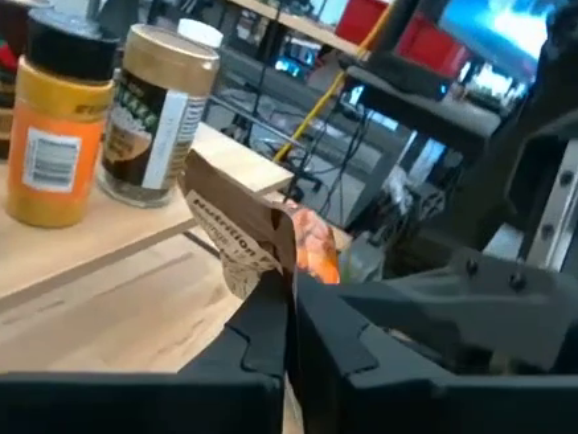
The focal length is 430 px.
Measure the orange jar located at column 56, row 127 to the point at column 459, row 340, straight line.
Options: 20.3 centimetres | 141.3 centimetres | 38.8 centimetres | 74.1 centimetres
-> 20.3 centimetres
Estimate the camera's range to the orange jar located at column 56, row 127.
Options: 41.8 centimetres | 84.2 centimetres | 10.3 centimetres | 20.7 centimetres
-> 20.7 centimetres
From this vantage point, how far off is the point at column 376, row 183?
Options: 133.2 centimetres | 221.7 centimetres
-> 221.7 centimetres
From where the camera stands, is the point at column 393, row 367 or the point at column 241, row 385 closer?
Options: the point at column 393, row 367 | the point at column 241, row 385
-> the point at column 241, row 385
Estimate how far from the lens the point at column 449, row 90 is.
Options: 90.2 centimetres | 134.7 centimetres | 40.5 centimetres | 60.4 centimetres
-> 90.2 centimetres
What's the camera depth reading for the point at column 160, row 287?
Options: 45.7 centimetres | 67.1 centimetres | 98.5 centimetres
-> 45.7 centimetres
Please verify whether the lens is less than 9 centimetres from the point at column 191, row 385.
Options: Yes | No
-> Yes
